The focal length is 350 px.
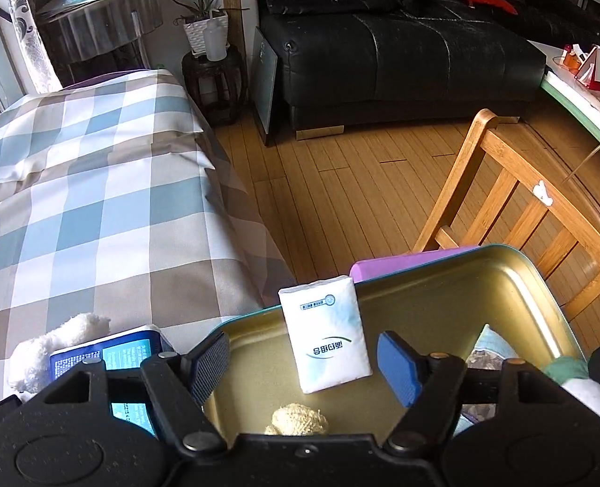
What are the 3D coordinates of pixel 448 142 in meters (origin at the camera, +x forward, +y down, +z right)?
(1.061, -0.342, 0.491)

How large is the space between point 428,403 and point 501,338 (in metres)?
0.220

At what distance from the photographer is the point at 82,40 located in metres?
0.615

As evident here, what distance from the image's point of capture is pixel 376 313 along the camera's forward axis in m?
0.279

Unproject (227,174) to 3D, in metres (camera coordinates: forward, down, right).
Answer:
(0.559, -0.113, -0.118)

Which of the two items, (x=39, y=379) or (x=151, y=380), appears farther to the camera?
(x=39, y=379)

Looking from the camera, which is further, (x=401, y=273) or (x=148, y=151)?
(x=148, y=151)

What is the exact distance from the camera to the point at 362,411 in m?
0.233

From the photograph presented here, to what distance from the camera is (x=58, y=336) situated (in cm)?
21.1

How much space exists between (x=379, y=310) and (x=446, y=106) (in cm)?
99.5

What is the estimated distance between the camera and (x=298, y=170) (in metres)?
0.969

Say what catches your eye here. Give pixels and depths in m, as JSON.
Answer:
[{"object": "white tissue pack", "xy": [326, 333], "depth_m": 0.228}, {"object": "white plush", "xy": [35, 360], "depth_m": 0.202}, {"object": "gold metal tin", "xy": [481, 293], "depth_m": 0.286}, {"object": "black sofa", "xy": [397, 59], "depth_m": 0.840}, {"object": "blue pack", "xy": [116, 354], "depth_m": 0.203}]

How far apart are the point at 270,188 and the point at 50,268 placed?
2.181 feet

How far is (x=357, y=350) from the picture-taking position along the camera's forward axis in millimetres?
230

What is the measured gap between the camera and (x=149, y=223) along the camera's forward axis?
349 mm

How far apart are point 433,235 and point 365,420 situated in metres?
0.296

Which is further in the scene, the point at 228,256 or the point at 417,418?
the point at 228,256

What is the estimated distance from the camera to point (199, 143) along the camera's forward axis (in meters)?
0.451
